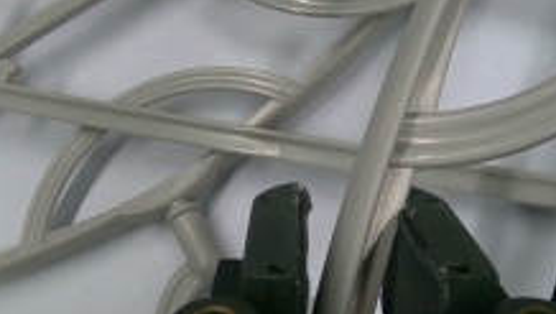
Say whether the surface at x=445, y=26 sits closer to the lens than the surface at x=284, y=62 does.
Yes.
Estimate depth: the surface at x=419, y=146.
Roughly 3.6 inches.
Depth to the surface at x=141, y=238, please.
8.3 inches or so.
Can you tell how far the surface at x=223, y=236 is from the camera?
Looks like 8.0 inches.
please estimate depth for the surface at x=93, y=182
Looks like 8.8 inches.
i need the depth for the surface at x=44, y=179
It's roughly 8.6 inches from the lens.
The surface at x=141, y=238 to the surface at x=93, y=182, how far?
I get 1.3 inches.
